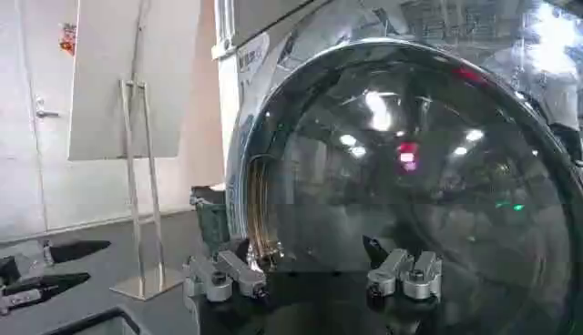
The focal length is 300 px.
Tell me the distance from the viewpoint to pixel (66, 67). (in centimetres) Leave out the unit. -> 301.8
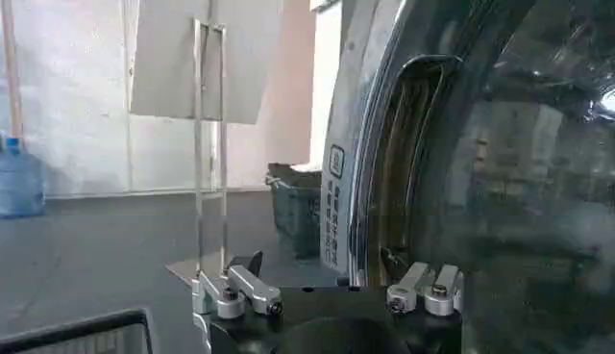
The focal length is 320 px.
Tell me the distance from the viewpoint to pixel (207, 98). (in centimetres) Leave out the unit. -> 139.2
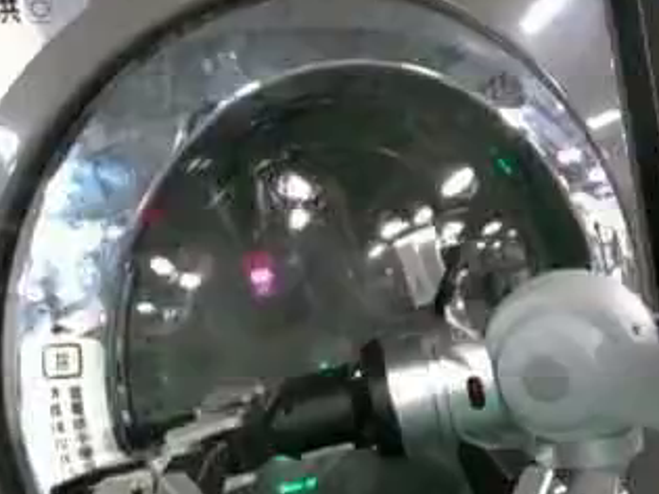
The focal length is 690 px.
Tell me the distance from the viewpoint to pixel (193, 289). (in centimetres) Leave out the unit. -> 50.6
